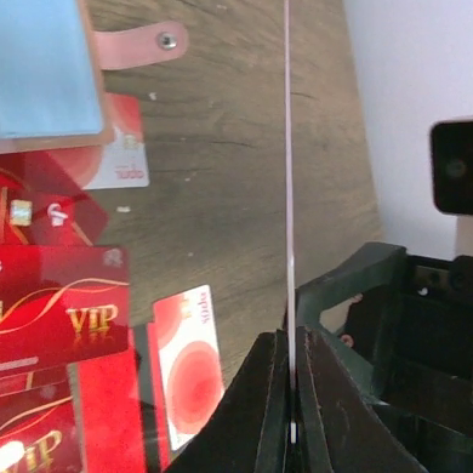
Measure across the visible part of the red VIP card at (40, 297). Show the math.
Real size ≈ 5.3 cm
Endpoints: (40, 246), (40, 369)
Apparent size = 369 - 246 = 123 px
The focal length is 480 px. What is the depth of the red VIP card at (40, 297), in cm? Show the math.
Depth = focal length · real size / apparent size = 480 · 5.3 / 123 = 20.7 cm
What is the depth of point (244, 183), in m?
0.379
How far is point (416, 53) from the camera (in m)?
0.708
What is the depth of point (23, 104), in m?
0.206
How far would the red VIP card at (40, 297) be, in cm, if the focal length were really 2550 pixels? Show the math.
Depth = focal length · real size / apparent size = 2550 · 5.3 / 123 = 109.9 cm
